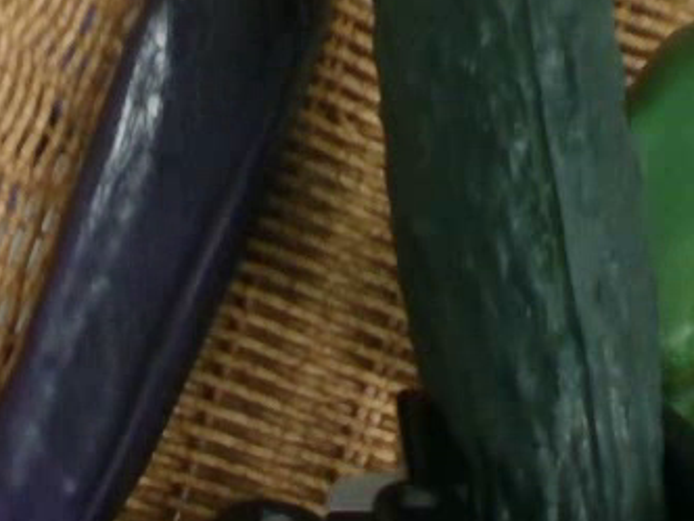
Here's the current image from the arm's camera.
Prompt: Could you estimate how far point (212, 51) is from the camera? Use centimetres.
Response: 24.8 centimetres

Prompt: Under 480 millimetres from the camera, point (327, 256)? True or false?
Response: True

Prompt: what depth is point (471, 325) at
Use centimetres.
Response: 14.9 centimetres

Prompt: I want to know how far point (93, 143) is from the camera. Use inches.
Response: 9.7 inches

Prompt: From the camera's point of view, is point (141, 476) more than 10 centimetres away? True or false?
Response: True

